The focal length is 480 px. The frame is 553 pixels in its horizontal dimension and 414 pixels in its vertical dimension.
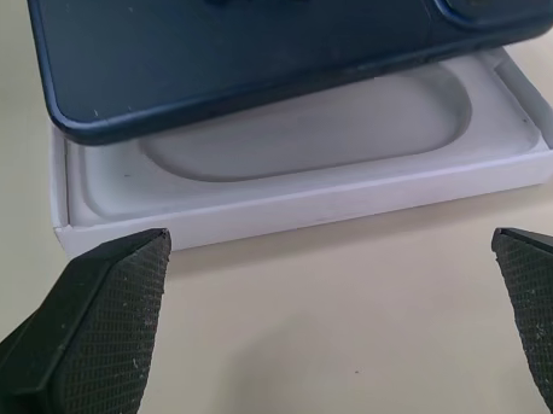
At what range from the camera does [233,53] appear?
136mm

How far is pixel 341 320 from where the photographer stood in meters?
0.143

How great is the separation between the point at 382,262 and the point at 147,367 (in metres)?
0.092

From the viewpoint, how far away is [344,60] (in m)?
0.138

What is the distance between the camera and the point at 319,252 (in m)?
0.157

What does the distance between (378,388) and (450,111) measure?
0.121m

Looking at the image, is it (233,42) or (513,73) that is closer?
(233,42)

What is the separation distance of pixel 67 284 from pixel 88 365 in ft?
0.044

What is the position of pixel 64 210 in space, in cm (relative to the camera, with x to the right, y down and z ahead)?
(-6.6, 0.1, 15.0)

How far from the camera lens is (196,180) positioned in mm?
165

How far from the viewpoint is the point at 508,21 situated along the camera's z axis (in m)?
0.149

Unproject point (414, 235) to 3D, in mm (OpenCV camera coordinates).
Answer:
(48, 10, 164)

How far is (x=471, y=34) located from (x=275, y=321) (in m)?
0.108

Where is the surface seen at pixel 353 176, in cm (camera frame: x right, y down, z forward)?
(2.6, -1.0, 16.0)

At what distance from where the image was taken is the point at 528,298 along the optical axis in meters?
0.086

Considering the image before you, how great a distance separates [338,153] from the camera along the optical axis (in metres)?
0.178

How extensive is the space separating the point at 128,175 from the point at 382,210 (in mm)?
89

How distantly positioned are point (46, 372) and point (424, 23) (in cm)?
13.8

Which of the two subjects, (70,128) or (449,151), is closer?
(70,128)

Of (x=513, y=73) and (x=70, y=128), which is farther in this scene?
(x=513, y=73)

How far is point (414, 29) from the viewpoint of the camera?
14.5cm
